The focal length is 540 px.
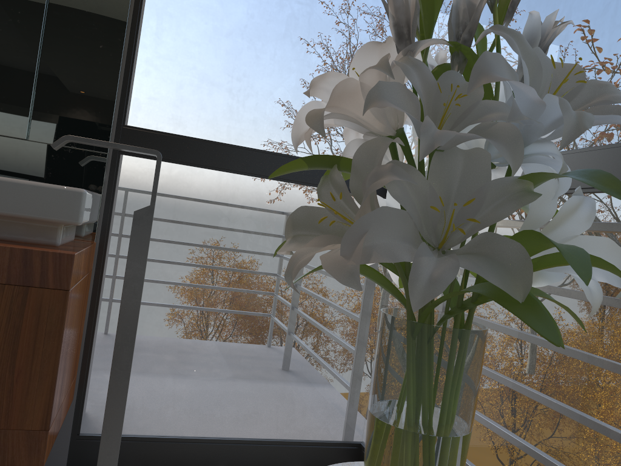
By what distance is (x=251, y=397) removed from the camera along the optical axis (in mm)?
6552

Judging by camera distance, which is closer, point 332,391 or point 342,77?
point 342,77

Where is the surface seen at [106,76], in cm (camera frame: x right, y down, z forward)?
(-63, -46, 165)

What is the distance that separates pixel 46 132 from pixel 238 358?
19.6 feet

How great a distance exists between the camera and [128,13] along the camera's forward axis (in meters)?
1.66

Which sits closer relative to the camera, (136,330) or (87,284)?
(136,330)

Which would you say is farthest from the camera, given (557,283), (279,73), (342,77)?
(279,73)

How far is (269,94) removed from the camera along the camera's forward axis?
4369 mm

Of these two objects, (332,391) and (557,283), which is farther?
(332,391)

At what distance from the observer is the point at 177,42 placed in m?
4.08

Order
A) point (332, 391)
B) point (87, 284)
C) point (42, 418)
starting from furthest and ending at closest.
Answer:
point (332, 391)
point (87, 284)
point (42, 418)

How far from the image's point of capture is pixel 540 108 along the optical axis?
0.58m

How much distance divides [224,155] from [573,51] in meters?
2.54

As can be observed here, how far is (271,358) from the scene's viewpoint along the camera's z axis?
752 centimetres

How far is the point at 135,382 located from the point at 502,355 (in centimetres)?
4960

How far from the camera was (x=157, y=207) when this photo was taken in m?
3.97

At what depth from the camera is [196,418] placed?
6.14 m

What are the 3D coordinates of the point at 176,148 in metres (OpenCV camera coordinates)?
(-0.43, -0.25, 1.73)

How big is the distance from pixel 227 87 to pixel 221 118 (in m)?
0.25

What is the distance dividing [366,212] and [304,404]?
6599 millimetres

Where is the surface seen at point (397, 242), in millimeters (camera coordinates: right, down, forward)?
(94, 16, 583)

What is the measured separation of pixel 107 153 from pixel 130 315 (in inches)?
21.2

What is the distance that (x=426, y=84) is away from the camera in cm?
61
